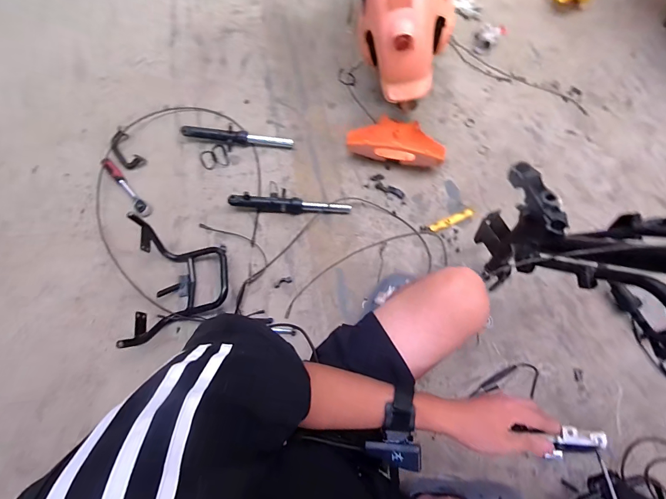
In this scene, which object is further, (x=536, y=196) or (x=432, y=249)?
(x=432, y=249)

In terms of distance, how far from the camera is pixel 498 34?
127.4 cm

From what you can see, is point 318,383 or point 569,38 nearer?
point 318,383

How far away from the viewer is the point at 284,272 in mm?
949

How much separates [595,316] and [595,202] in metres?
0.342

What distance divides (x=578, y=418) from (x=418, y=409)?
0.700 meters

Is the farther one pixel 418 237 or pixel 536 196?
pixel 418 237

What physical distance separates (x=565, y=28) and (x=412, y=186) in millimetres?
979

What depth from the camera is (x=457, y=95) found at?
3.937 feet

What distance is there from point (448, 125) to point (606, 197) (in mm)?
529

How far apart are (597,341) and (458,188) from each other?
1.852 feet

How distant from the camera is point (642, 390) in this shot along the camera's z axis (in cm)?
89.0

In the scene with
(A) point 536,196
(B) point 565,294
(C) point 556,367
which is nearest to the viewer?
(A) point 536,196

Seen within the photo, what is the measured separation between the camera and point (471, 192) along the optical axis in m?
1.086

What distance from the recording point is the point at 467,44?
1.254 meters

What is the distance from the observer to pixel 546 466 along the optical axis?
0.817 meters

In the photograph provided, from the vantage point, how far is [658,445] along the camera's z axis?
841 millimetres

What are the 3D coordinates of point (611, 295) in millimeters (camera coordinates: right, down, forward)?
(781, 129, 963)

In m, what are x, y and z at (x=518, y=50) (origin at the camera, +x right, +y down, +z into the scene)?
(0.689, -0.738, 1.271)

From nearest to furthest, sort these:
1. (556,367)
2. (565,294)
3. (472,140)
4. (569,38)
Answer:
(556,367) → (565,294) → (472,140) → (569,38)

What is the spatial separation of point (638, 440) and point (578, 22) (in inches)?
57.88

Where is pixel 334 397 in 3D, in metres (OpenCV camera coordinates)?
(0.002, 0.186, 0.433)

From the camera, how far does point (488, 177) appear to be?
1094mm
